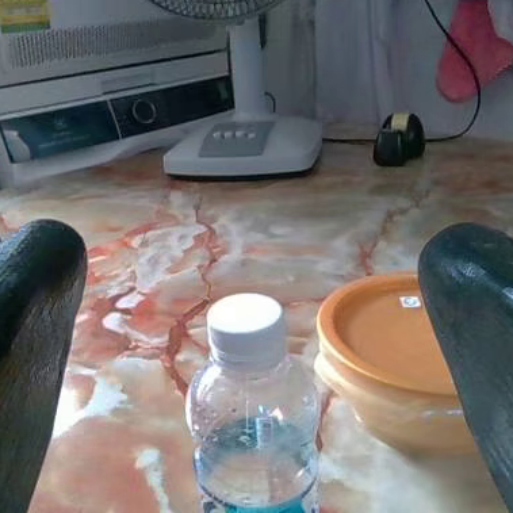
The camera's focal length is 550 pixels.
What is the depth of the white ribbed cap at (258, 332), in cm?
20.2
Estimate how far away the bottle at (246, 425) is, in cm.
21.7
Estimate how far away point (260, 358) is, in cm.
20.0
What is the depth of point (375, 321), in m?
0.34
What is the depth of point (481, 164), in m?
0.77
